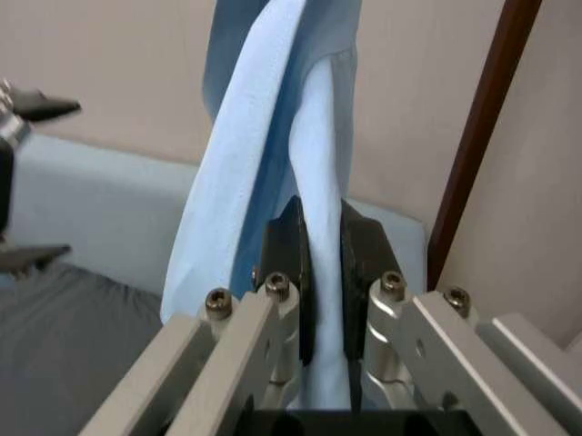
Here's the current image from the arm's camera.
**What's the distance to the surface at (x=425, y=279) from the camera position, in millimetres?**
742 mm.

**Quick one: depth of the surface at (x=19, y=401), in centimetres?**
83.8 cm.

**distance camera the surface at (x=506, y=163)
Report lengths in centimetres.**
65.1 cm.

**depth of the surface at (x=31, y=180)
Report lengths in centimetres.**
109.8 cm.

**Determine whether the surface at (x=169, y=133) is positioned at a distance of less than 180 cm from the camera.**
Yes.

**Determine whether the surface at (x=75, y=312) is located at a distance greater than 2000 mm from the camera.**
No.

